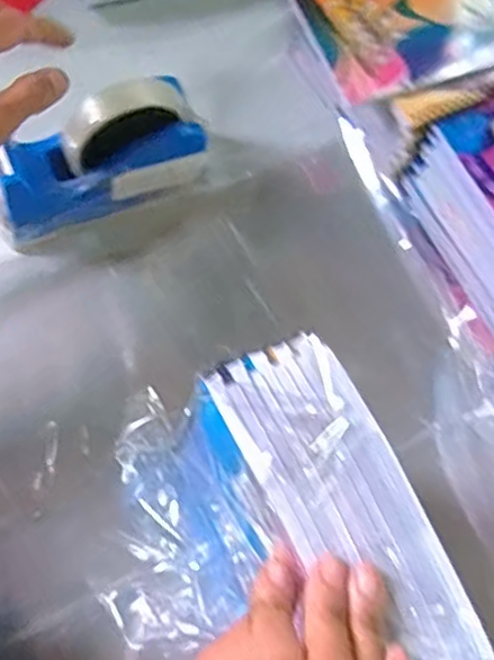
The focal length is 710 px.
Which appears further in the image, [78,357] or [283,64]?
[283,64]

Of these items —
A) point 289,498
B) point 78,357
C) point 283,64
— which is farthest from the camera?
point 283,64

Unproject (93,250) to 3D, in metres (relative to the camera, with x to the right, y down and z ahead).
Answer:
(-0.117, -0.061, 0.528)

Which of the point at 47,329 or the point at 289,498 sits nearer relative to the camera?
the point at 289,498

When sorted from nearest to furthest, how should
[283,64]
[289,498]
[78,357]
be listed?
[289,498]
[78,357]
[283,64]

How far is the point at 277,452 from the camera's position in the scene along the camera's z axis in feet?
0.993

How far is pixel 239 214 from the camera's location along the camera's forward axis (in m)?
0.551

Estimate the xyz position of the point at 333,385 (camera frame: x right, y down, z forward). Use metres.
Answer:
(0.036, 0.024, 0.317)

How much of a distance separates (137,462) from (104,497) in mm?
32

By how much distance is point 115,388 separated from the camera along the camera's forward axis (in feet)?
1.662

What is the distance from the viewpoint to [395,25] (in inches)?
21.16

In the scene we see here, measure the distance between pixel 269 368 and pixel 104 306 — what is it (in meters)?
0.241

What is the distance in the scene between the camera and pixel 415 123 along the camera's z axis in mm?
516

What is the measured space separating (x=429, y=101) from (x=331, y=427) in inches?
11.98

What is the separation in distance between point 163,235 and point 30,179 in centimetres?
10.9

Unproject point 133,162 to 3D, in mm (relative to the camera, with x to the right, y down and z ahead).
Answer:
(-81, -119, 493)

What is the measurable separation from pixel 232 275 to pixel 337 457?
0.259 m

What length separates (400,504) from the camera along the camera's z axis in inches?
12.07

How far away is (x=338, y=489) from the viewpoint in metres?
0.303

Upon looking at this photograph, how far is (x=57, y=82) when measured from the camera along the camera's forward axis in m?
0.374

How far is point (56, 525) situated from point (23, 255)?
198 millimetres

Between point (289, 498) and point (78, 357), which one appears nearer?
point (289, 498)

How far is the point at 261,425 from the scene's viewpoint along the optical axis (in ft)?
1.002
